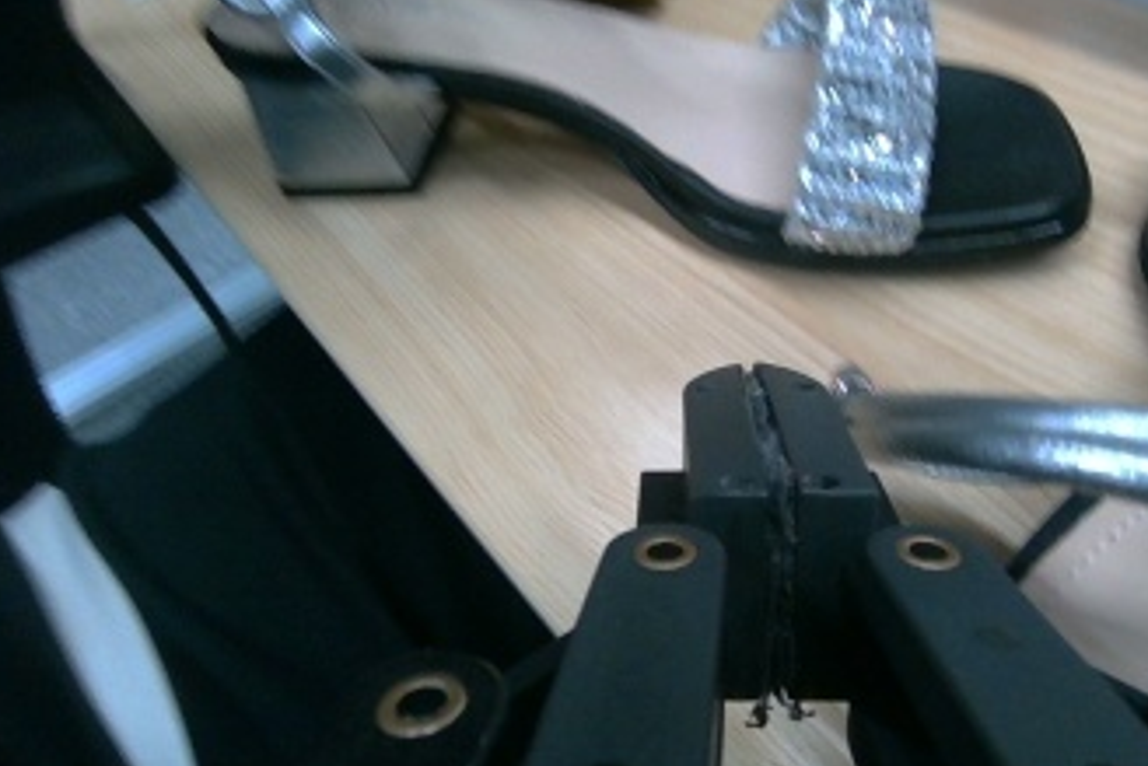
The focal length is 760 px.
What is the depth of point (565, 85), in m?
0.21
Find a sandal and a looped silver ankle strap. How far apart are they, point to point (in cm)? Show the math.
Sandal: pixel (838, 194), depth ≈ 17.7 cm
Looped silver ankle strap: pixel (852, 15), depth ≈ 18.7 cm
Difference in the image plane ≈ 4.7 cm
Depth difference = 18.7 − 17.7 = 1.0 cm
Total distance = √(difference in the image plane² + depth difference²) = √(4.7² + 1.0²) = 4.8 cm
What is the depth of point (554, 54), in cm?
21.4
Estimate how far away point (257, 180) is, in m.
0.25
